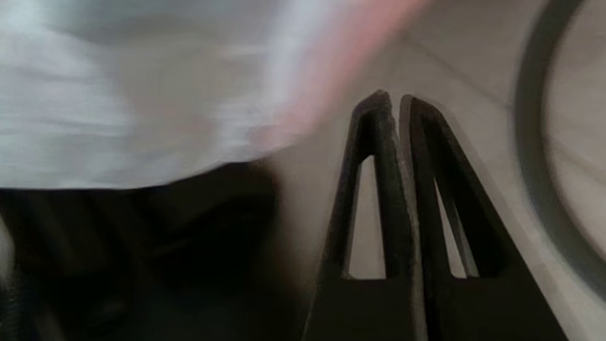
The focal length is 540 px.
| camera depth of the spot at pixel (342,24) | 7 in |
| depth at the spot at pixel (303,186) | 22 in |
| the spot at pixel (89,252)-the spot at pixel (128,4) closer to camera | the spot at pixel (128,4) |
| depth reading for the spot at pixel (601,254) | 13 in |
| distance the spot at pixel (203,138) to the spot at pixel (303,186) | 13 in |
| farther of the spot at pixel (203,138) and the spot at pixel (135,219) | the spot at pixel (135,219) |
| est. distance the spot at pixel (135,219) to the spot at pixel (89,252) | 2 in |
